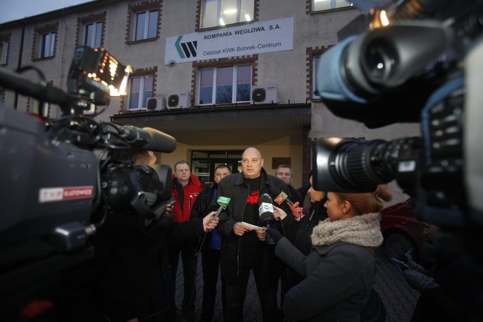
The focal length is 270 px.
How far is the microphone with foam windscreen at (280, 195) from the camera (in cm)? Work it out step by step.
Opposite edges: (269, 189), (293, 205)
Actual span ≈ 30.6 cm
Span in the image = √((293 − 269)² + (205 − 189)²) = 29 px
Distance from the camera = focal length × actual span / span in the image = 270 × 30.6 / 29 = 284.9 cm
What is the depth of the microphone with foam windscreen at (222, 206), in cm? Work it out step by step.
Opposite edges: (226, 197), (212, 220)
Actual span ≈ 27.2 cm
Span in the image = √((226 − 212)² + (220 − 197)²) = 27 px
Distance from the camera = focal length × actual span / span in the image = 270 × 27.2 / 27 = 272.0 cm
